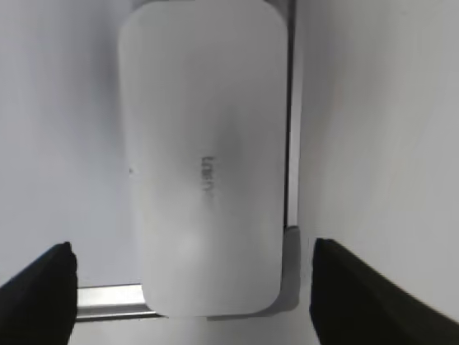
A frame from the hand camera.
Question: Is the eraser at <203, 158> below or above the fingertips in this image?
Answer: above

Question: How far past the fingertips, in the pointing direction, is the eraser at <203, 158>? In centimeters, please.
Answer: 5.2 centimeters

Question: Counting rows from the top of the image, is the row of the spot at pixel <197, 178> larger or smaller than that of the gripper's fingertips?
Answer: smaller

